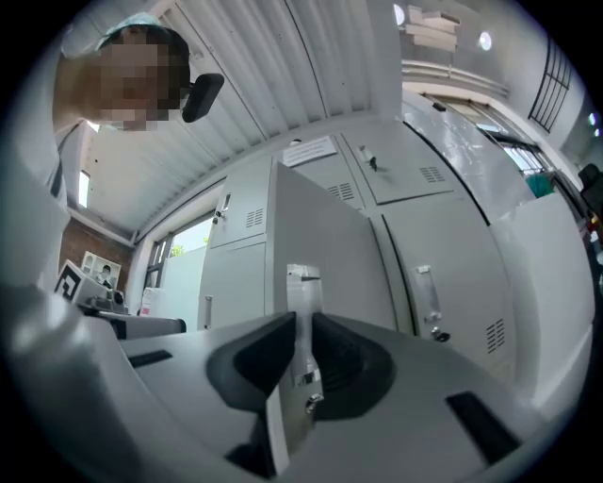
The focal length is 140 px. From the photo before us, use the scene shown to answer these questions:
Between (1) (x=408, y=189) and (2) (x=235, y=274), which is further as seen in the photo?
(2) (x=235, y=274)

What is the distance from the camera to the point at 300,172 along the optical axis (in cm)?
47.8

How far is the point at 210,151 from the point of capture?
1.386 metres

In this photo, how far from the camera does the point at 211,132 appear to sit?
1.196 m

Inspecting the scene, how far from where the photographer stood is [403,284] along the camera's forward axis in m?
0.246

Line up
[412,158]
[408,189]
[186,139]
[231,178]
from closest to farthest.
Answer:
[408,189] → [412,158] → [231,178] → [186,139]

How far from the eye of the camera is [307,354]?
0.100 meters

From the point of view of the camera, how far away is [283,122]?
1.247 meters

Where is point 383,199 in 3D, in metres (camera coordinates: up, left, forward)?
(0.109, -0.207, 0.330)

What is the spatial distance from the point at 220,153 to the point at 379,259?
201.3 centimetres

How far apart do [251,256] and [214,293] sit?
183 mm

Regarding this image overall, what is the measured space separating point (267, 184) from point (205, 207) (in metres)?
1.874

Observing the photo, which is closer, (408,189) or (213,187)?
(408,189)

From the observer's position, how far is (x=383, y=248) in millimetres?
287

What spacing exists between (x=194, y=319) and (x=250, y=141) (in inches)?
87.42

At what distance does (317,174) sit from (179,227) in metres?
2.908

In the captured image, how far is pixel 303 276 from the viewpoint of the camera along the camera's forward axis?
12.0cm

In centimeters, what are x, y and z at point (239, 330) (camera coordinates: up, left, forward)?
(-5.4, 3.9, 7.4)

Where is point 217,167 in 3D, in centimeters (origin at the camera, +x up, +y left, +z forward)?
(97.7, 113.6, 157.8)

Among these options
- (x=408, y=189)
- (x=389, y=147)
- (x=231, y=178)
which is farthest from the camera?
(x=231, y=178)

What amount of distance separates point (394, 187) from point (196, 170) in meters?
2.264

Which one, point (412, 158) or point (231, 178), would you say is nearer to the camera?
point (412, 158)

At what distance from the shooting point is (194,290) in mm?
1495
